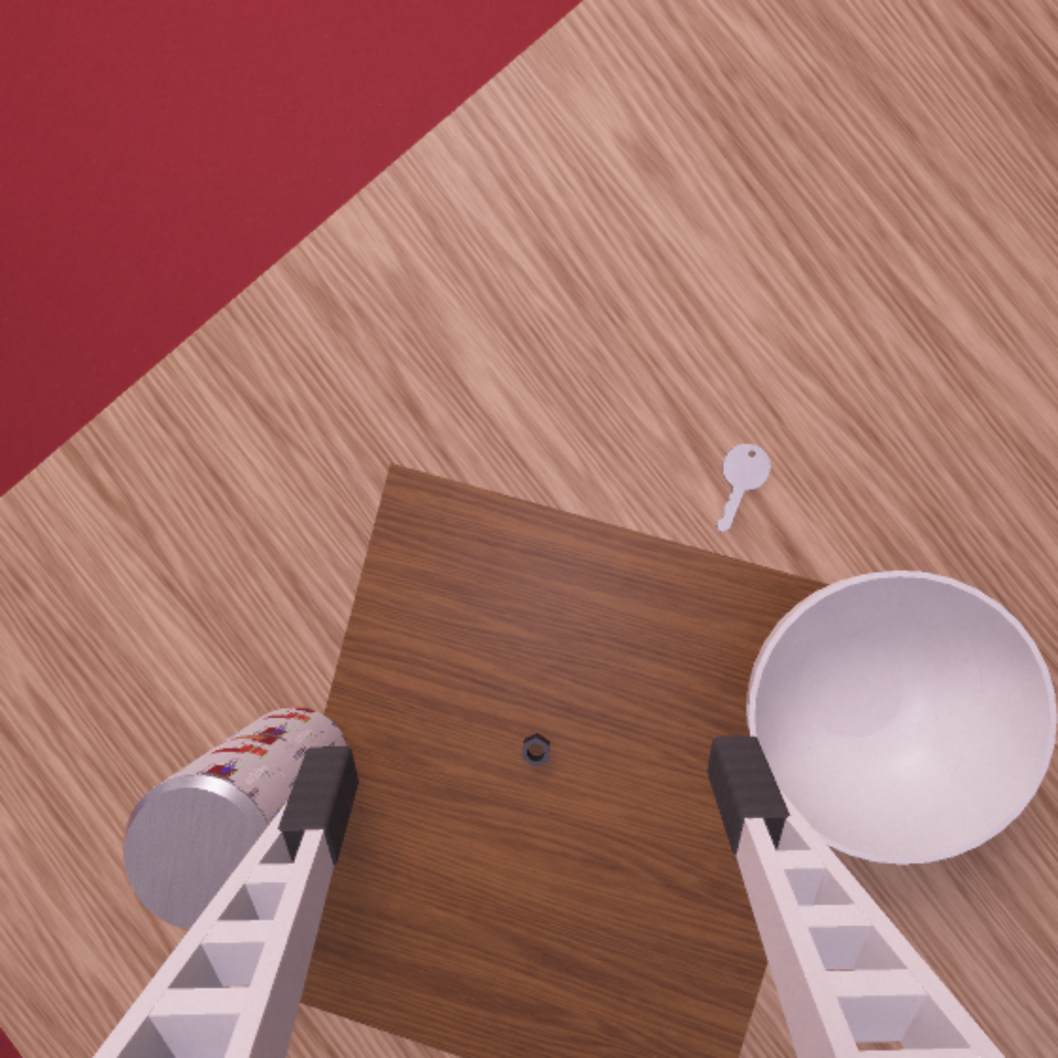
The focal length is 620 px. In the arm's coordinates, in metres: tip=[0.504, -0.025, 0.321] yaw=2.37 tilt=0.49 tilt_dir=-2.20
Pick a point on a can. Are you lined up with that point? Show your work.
Can: pixel (216, 811)
Spot straight below the gripper: (560, 590)
Offset right in the picture ≈ -0.157 m
Offset up in the picture ≈ -0.084 m
Picture right, in the arm's axes = (cos(yaw), sin(yaw)) = (cos(2.37), sin(2.37)) = (-0.717, 0.697)
Picture up, in the arm's axes = (-sin(yaw), cos(yaw)) = (-0.697, -0.717)
Move = offset right · picture right + offset up · picture up = -0.157 · (-0.717, 0.697) + (-0.084) · (-0.697, -0.717) = (0.171, -0.049) m
New position = tip + move = (0.504, -0.025) + (0.171, -0.049) = (0.675, -0.074) m
Distance to move = √(0.171² + (-0.049)²) = 0.178 m
Lined up (within 0.02 m)? 0.178 ≥ 0.02, so no
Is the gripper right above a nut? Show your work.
Nut: pixel (535, 758)
Spot straight below the gripper: (560, 590)
Offset right in the picture ≈ -0.018 m
Offset up in the picture ≈ -0.102 m
Picture right, in the arm's axes = (cos(yaw), sin(yaw)) = (cos(2.37), sin(2.37)) = (-0.717, 0.697)
Picture up, in the arm's axes = (-sin(yaw), cos(yaw)) = (-0.697, -0.717)
Move = offset right · picture right + offset up · picture up = -0.018 · (-0.717, 0.697) + (-0.102) · (-0.697, -0.717) = (0.084, 0.061) m
New position = tip + move = (0.504, -0.025) + (0.084, 0.061) = (0.588, 0.036) m
Distance to move = √(0.084² + 0.061²) = 0.104 m
Lined up (within 0.02 m)? 0.104 ≥ 0.02, so no
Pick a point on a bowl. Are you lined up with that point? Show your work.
Bowl: pixel (904, 715)
Spot straight below the gripper: (560, 590)
Offset right in the picture ≈ 0.198 m
Offset up in the picture ≈ -0.076 m
Picture right, in the arm's axes = (cos(yaw), sin(yaw)) = (cos(2.37), sin(2.37)) = (-0.717, 0.697)
Picture up, in the arm's axes = (-sin(yaw), cos(yaw)) = (-0.697, -0.717)
Move = offset right · picture right + offset up · picture up = 0.198 · (-0.717, 0.697) + (-0.076) · (-0.697, -0.717) = (-0.089, 0.192) m
New position = tip + move = (0.504, -0.025) + (-0.089, 0.192) = (0.415, 0.167) m
Distance to move = √((-0.089)² + 0.192²) = 0.212 m
Lined up (within 0.02 m)? 0.212 ≥ 0.02, so no
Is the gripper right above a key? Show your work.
Key: pixel (741, 477)
Spot straight below the gripper: (560, 590)
Offset right in the picture ≈ 0.109 m
Offset up in the picture ≈ 0.066 m
Picture right, in the arm's axes = (cos(yaw), sin(yaw)) = (cos(2.37), sin(2.37)) = (-0.717, 0.697)
Picture up, in the arm's axes = (-sin(yaw), cos(yaw)) = (-0.697, -0.717)
Move = offset right · picture right + offset up · picture up = 0.109 · (-0.717, 0.697) + 0.066 · (-0.697, -0.717) = (-0.124, 0.029) m
New position = tip + move = (0.504, -0.025) + (-0.124, 0.029) = (0.380, 0.004) m
Distance to move = √((-0.124)² + 0.029²) = 0.127 m
Lined up (within 0.02 m)? 0.127 ≥ 0.02, so no
